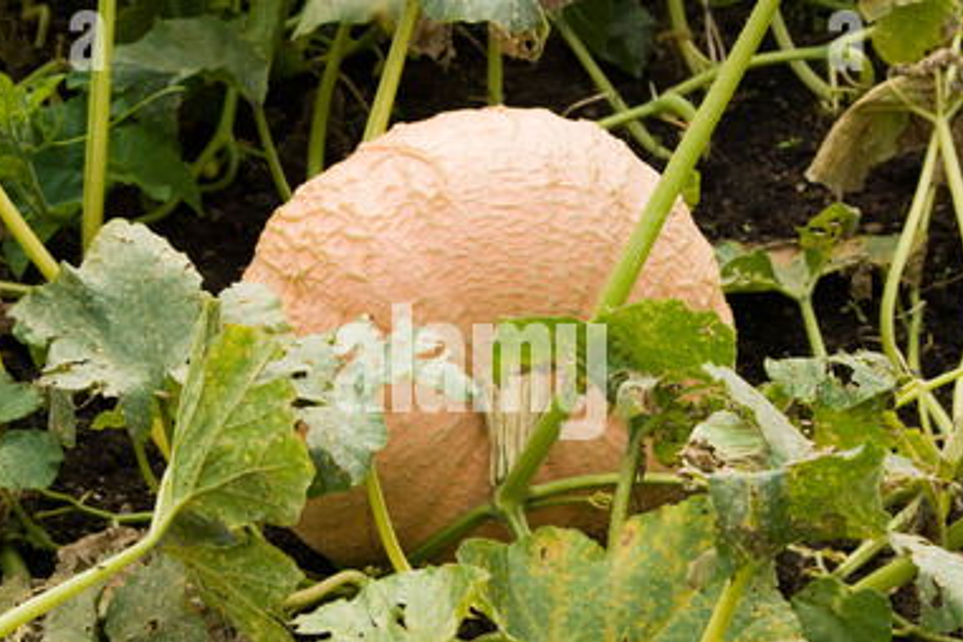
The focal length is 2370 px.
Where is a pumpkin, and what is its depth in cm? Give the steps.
Position in the image: (466, 274)
Opposite edges: (314, 547), (567, 122)
Span in pixels = sqrt((567 - 314)**2 + (547 - 122)**2) = 495 px
True span ~ 36.8 cm
Depth = focal length * true span / span in pixels = 2370 * 36.8 / 495 = 176.2 cm
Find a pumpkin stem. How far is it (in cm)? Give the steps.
Position in the image: (511, 415)
Opposite edges: (494, 484), (526, 372)
Span in pixels = sqrt((526 - 494)**2 + (484 - 372)**2) = 116 px
True span ~ 8.4 cm
Depth = focal length * true span / span in pixels = 2370 * 8.4 / 116 = 171.6 cm
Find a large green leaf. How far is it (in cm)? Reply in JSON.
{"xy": [643, 635], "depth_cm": 154.3}
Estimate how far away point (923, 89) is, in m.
2.08
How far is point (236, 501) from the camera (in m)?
1.51
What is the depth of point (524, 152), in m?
1.80
